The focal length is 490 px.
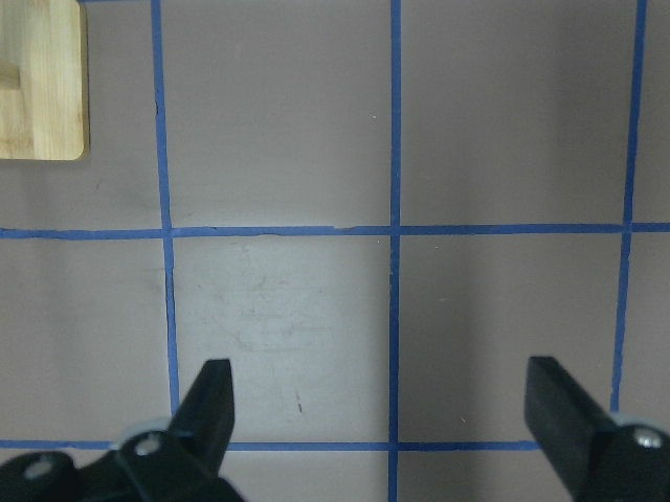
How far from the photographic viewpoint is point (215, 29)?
497mm

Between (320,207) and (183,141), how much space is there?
15.8 cm

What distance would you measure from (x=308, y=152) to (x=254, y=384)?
253 millimetres

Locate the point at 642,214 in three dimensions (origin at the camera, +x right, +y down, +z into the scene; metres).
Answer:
(0.316, -0.040, 0.503)

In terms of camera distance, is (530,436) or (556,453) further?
(530,436)

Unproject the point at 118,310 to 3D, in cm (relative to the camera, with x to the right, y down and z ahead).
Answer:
(-23.3, 6.1, 51.7)

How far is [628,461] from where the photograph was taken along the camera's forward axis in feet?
0.325

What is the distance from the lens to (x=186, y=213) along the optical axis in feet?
1.671

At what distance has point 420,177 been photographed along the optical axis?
1.650 feet

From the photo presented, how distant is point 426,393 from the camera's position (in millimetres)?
517

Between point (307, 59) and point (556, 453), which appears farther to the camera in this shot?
point (307, 59)

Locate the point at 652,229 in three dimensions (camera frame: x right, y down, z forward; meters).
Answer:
(0.328, -0.024, 0.504)

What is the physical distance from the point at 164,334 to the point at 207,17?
333 millimetres

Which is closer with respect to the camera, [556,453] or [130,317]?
[556,453]

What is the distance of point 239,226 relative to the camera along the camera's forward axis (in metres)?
0.509

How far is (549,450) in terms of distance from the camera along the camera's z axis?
128 mm

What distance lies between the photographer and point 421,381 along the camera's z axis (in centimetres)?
51.6

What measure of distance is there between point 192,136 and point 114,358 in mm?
250

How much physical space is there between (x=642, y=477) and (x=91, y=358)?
0.539m

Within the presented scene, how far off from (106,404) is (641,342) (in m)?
0.574

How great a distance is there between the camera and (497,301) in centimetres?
51.0
